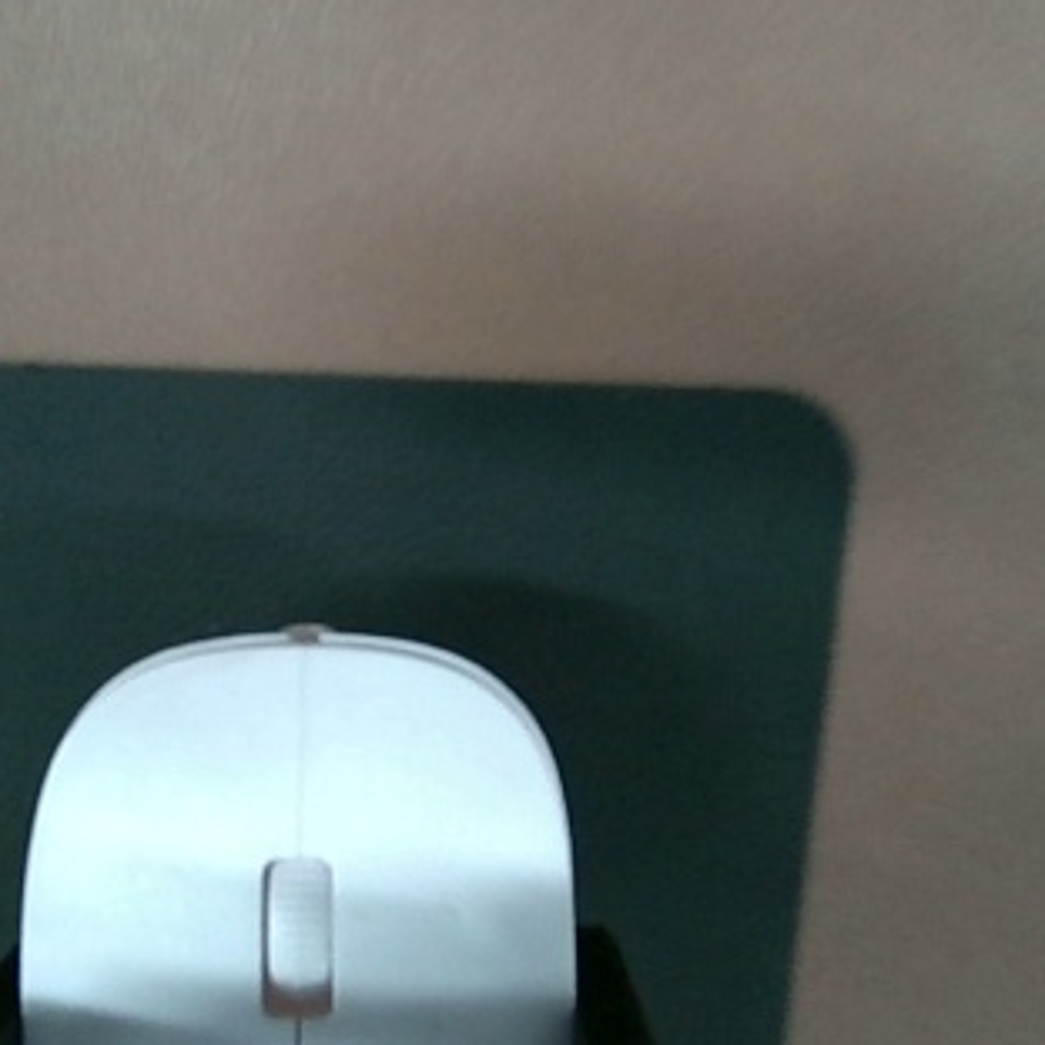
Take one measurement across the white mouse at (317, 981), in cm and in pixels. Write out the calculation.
Physical size ≈ 5.4 cm
Edge pixels: (21, 981), (574, 981)
Apparent size = 574 − 21 = 553 px
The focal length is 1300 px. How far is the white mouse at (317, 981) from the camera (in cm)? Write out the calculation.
Depth = focal length × physical size ÷ apparent size = 1300 × 5.4 ÷ 553 = 12.7 cm
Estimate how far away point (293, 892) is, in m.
0.125
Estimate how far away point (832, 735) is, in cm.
17.8
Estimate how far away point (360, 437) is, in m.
0.173
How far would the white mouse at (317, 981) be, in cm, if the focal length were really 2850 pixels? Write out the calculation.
Depth = focal length × physical size ÷ apparent size = 2850 × 5.4 ÷ 553 = 27.8 cm
